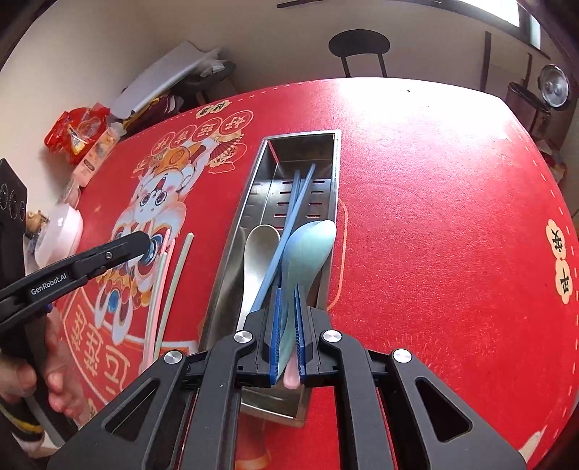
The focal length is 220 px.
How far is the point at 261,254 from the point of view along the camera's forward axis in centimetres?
21.3

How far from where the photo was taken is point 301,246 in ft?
0.540

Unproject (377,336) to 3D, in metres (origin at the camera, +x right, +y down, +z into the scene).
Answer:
(0.078, 0.080, 0.164)

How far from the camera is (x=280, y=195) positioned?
0.856 feet

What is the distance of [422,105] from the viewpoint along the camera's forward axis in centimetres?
27.8

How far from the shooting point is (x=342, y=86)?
35.7 cm

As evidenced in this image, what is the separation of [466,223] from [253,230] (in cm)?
22.7

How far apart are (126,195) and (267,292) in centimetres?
42.4

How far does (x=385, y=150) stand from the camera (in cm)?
25.2

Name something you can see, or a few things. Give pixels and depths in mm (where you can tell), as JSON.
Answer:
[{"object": "pink spoon", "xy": [291, 376], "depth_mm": 119}, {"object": "green spoon", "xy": [311, 253], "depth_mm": 161}, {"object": "white spoon", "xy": [259, 250], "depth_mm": 215}, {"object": "long steel utensil tray", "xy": [328, 174]}]

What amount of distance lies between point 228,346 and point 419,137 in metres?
0.328

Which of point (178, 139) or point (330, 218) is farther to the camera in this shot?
point (178, 139)

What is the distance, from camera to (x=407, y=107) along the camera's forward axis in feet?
0.928

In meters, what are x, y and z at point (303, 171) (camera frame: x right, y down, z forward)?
(0.023, -0.087, 0.268)

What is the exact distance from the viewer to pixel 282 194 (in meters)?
0.260

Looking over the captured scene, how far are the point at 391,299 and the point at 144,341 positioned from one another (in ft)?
0.931

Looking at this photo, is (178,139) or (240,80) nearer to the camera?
(178,139)
